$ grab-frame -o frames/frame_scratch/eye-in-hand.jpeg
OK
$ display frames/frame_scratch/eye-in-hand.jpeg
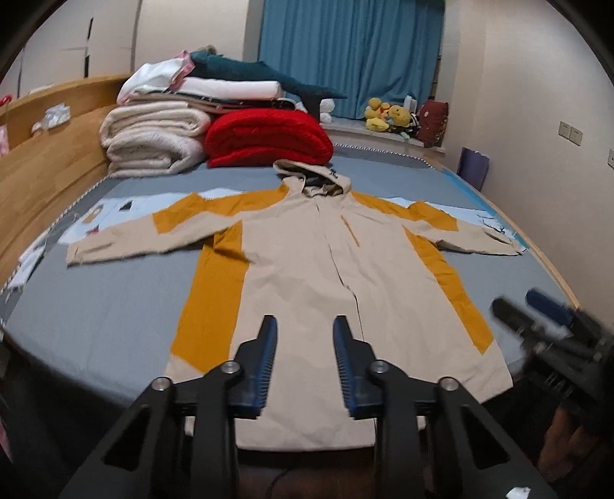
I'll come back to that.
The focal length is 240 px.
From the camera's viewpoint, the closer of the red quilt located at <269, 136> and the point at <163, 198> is the point at <163, 198>.
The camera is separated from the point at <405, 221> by 0.684 m.
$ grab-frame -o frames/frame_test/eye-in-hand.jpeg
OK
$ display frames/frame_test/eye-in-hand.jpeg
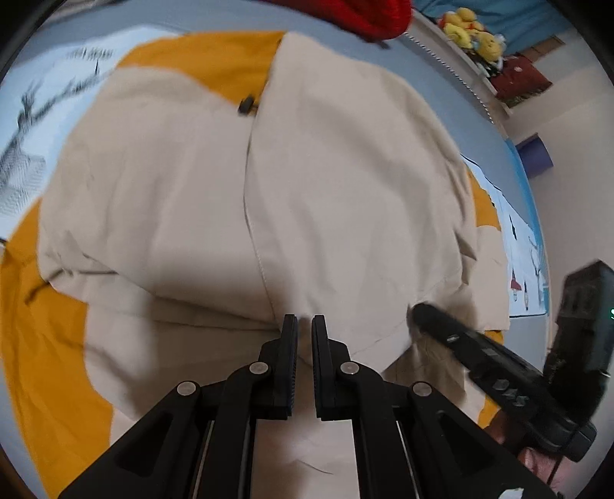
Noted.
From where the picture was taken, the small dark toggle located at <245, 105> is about 0.155 m away.
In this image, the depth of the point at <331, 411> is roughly 0.064 m.
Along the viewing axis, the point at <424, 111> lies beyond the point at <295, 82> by 0.072 m.
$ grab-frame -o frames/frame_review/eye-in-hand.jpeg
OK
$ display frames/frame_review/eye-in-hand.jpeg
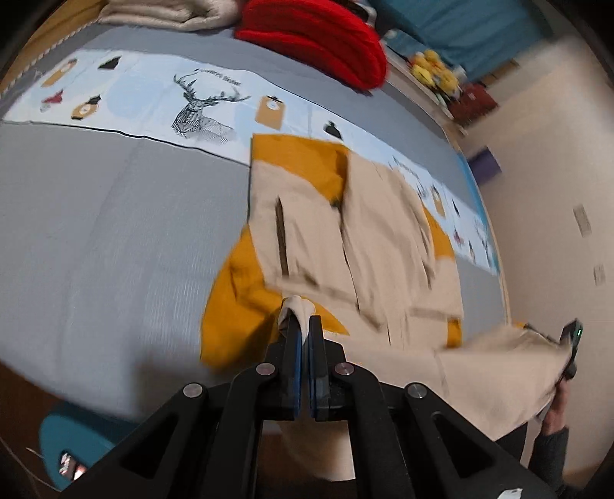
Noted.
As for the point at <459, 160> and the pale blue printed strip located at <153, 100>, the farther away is the point at <459, 160>.
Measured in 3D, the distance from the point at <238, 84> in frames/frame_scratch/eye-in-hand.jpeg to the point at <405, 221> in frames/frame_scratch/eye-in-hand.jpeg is 0.924 m.
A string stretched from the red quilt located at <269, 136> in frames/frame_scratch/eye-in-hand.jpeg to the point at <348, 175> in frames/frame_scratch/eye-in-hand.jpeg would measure 0.380 m.
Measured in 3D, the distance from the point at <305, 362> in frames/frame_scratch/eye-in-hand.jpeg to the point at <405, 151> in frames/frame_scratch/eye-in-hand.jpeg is 1.591 m.
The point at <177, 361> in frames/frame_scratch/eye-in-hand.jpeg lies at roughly 0.284 m from the camera.
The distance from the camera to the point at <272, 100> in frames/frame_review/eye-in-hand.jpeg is 0.448 m.
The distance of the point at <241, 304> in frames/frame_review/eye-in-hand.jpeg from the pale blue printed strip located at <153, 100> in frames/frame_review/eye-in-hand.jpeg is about 0.409 m.
